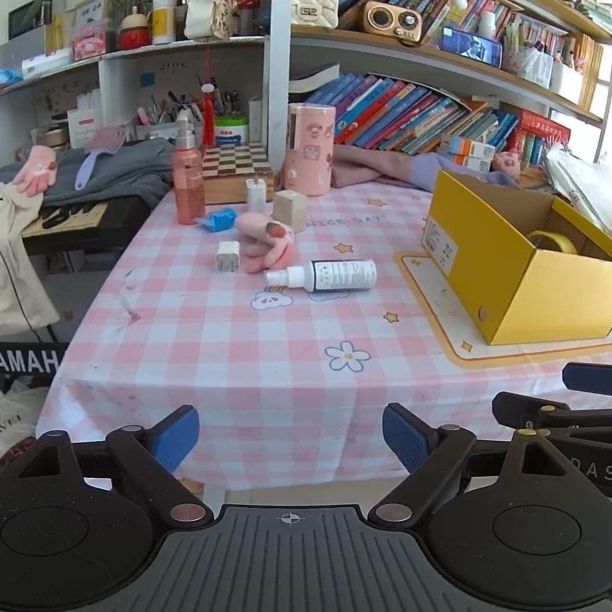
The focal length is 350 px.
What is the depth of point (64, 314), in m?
1.041
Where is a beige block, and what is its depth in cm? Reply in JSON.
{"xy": [289, 212], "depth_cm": 45.5}
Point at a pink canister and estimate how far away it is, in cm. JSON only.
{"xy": [309, 147], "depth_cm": 53.4}
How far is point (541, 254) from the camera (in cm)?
24.9
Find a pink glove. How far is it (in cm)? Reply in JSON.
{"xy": [267, 236], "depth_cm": 39.3}
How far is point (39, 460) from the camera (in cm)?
7.0
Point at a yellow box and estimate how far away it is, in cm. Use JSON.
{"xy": [539, 285], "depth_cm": 27.4}
